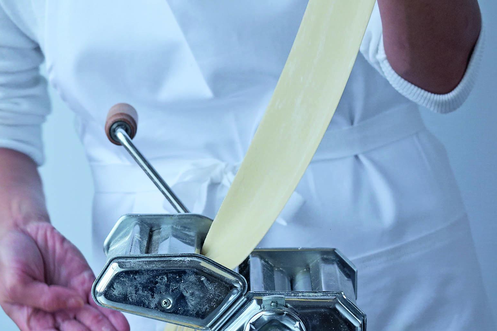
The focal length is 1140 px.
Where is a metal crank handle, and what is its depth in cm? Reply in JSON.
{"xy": [124, 137], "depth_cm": 90.0}
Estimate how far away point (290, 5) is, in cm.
101.8
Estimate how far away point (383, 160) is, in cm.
109.4
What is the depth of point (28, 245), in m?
1.076
